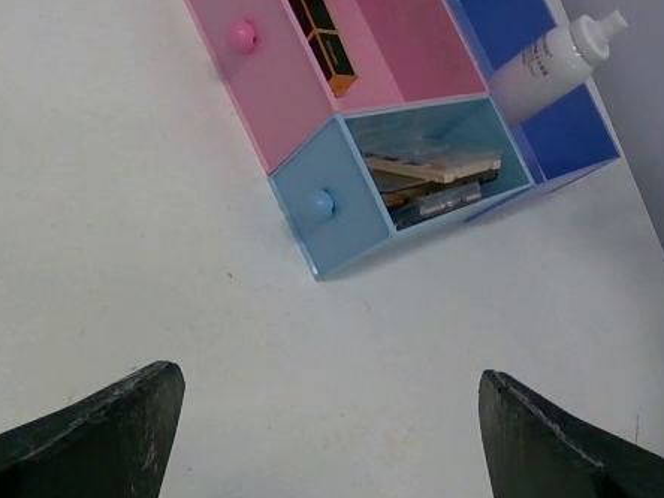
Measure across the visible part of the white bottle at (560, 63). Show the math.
Actual size ≈ 4.3 cm
Edges: (543, 37), (576, 87)
Size in pixels = √((576 - 543)² + (87 - 37)²) = 60 px
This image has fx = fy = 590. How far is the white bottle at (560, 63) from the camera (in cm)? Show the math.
Distance = focal length · actual size / size in pixels = 590 · 4.3 / 60 = 42.3 cm
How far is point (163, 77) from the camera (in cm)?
34.7
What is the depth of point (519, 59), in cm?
43.0
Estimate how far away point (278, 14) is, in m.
0.323
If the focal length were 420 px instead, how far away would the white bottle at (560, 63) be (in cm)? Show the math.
Distance = focal length · actual size / size in pixels = 420 · 4.3 / 60 = 30.1 cm
